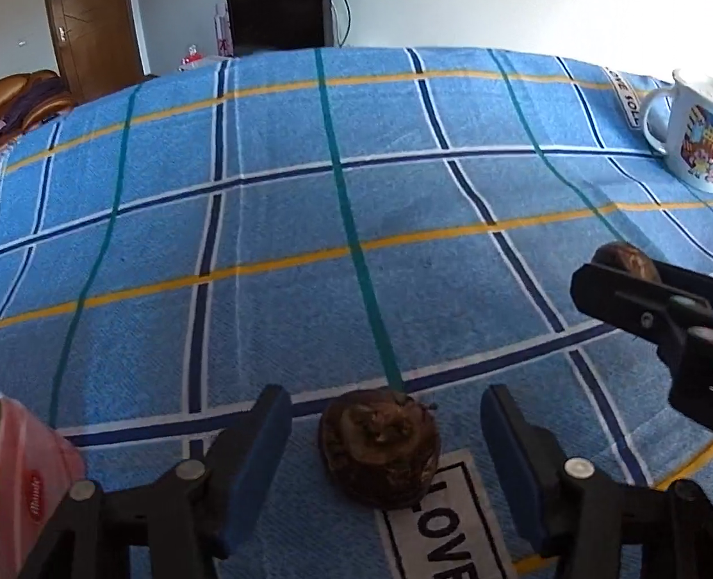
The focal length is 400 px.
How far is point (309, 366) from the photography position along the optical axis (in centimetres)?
15.0

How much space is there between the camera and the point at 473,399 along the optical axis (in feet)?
0.453

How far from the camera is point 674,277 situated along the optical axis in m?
0.120

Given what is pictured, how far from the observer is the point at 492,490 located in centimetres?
11.4

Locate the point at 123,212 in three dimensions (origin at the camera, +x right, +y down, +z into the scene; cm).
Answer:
(-15.7, -5.1, 22.7)

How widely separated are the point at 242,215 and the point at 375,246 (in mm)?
84

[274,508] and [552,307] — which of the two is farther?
[552,307]

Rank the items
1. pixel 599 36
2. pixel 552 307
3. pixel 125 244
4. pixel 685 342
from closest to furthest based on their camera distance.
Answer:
pixel 685 342
pixel 552 307
pixel 125 244
pixel 599 36

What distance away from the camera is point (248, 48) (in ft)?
5.324

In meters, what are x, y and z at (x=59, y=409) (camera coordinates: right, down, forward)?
(-0.136, 0.053, 0.134)

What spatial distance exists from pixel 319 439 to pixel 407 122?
229mm

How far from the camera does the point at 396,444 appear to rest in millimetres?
107

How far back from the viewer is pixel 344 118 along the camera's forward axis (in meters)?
0.262

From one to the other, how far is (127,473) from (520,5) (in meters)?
1.296

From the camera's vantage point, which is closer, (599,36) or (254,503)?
(254,503)

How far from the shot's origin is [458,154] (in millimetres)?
257

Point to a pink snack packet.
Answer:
(35, 489)

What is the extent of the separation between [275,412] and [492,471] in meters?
0.076
